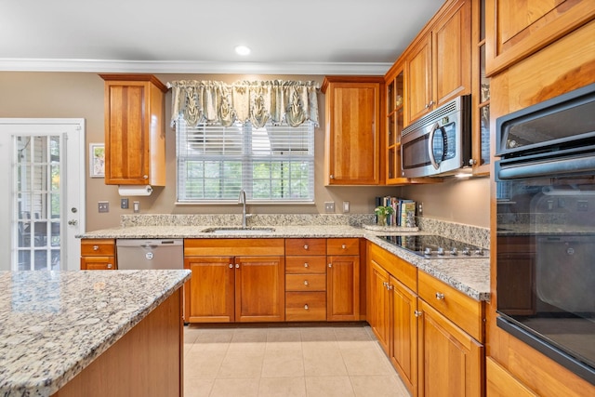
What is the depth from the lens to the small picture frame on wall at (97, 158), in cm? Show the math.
Edges: (96, 143), (96, 177)
Real span across the line of sight ~ 36.9 cm
Apparent span = 177 - 143 = 34 px
Focal length ~ 300 px
Depth = focal length * real span / apparent span = 300 * 36.9 / 34 = 325.6 cm
